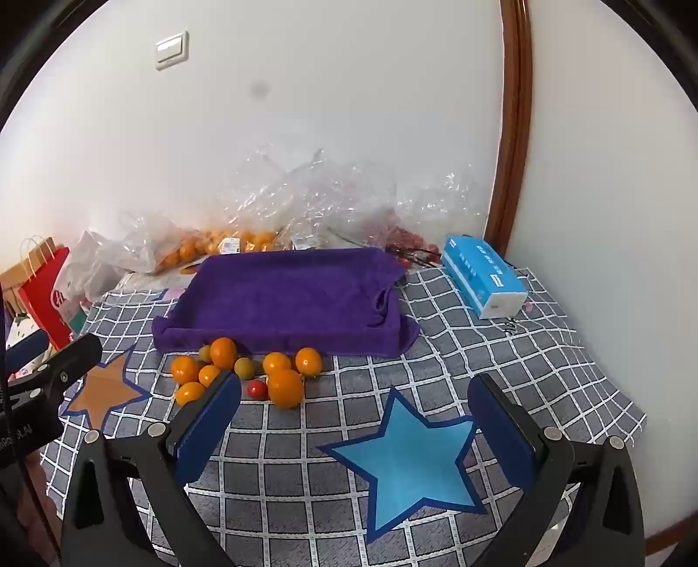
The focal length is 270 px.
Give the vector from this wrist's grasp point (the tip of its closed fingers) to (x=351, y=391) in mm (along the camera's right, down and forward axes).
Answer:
(-4, 70, 161)

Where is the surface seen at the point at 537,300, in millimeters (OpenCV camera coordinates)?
(350, 7, 429)

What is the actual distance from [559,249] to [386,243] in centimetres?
37.7

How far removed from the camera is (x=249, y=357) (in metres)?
0.325

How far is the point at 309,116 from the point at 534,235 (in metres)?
0.565

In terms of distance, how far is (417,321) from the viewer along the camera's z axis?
1.259ft

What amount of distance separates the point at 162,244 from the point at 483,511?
645mm

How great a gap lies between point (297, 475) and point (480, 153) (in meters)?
0.707

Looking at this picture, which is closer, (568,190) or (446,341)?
(446,341)

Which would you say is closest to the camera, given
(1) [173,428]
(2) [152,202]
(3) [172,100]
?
(1) [173,428]

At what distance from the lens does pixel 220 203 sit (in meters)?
0.488

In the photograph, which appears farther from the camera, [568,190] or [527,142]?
[527,142]

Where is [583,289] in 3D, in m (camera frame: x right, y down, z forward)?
(0.446, -0.015, 0.381)

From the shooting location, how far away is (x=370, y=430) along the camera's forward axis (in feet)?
0.825

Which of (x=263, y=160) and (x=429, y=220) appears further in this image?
(x=429, y=220)

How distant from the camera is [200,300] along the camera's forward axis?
394 millimetres

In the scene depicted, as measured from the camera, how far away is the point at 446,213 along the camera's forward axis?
1.726 ft

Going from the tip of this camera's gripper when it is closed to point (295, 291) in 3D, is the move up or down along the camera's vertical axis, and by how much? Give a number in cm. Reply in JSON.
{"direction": "up", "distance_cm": 4.5}

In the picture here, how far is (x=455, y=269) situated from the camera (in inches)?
16.98

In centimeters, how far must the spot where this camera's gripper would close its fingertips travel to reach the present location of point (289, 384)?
16.0

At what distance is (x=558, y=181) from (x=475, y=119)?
0.778 ft

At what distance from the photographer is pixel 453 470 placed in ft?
0.686

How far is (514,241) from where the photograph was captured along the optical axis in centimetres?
59.4

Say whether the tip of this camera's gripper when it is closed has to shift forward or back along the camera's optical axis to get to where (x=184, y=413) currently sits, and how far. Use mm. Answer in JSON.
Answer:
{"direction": "back", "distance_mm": 58}

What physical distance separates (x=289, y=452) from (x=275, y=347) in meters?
0.136

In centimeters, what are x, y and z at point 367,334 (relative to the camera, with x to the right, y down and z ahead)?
(1.6, 4.5, 32.1)

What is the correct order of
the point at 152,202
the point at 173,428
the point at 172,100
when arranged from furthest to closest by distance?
the point at 152,202 → the point at 172,100 → the point at 173,428
